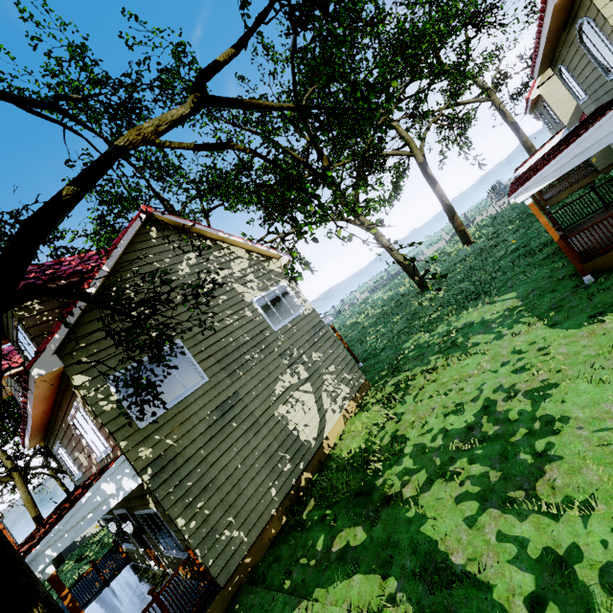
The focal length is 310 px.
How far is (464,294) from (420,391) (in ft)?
25.5

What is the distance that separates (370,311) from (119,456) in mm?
27251

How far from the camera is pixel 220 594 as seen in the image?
6.41 metres

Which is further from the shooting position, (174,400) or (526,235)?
(526,235)

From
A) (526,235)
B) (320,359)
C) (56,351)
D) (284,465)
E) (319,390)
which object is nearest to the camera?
(56,351)

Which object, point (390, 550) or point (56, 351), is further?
point (56, 351)

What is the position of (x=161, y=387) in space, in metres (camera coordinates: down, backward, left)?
(2.02, -7.64, 3.62)

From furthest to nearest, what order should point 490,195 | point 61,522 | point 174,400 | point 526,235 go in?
point 490,195, point 526,235, point 174,400, point 61,522

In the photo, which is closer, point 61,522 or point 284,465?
point 61,522

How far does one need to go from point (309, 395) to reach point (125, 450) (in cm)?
548

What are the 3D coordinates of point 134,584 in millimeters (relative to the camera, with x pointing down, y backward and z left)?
(8667, -9547, 5355)

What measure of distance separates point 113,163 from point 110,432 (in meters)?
5.80

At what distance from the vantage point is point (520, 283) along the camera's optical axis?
11.6 meters

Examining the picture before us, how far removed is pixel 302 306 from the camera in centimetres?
1223

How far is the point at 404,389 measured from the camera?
1002 centimetres

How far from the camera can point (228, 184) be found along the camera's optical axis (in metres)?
33.1

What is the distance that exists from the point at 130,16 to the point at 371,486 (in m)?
20.0

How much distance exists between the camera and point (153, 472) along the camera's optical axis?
6668mm

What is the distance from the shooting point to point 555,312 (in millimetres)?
8188

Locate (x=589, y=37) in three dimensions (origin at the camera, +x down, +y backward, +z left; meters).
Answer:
(-6.92, -7.90, -7.29)

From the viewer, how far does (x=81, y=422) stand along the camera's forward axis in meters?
7.67

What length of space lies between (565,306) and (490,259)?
10.6 meters

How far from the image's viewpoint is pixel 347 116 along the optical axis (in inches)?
733
